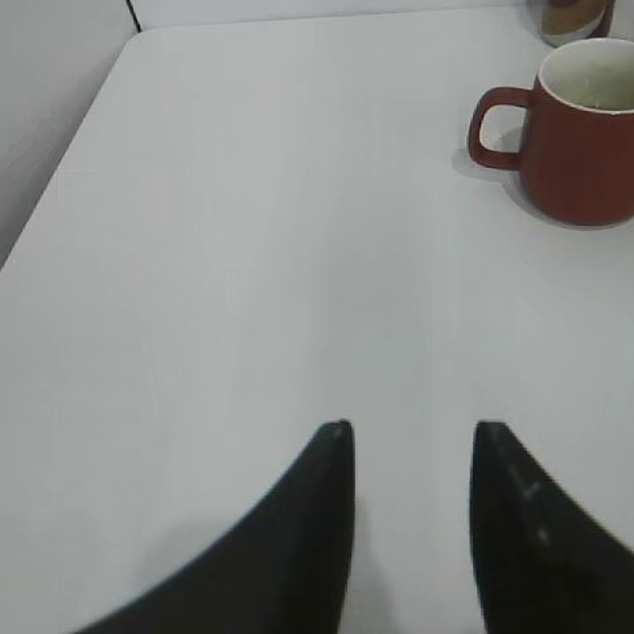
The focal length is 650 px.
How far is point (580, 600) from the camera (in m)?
0.066
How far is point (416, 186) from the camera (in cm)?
44.1
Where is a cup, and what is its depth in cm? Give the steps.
Location: (593, 161)
Opposite edges: (559, 219), (586, 40)
Size in the image = sqrt((586 - 559)^2 + (219 - 40)^2) = 181 px
Real size: about 10.7 cm
Distance = focal length * real size / size in the image = 650 * 10.7 / 181 = 38.4 cm
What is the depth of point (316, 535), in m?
0.083
